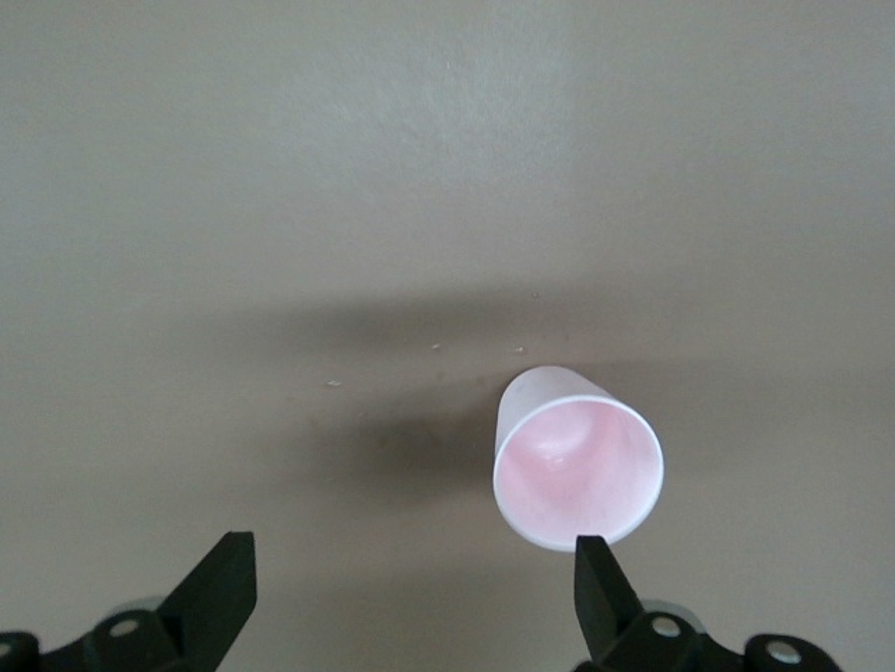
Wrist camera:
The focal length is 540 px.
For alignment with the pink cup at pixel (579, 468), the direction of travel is right.
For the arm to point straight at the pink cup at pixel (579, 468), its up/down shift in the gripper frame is 2.2 centimetres down.
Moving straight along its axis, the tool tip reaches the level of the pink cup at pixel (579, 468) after 14.2 centimetres.
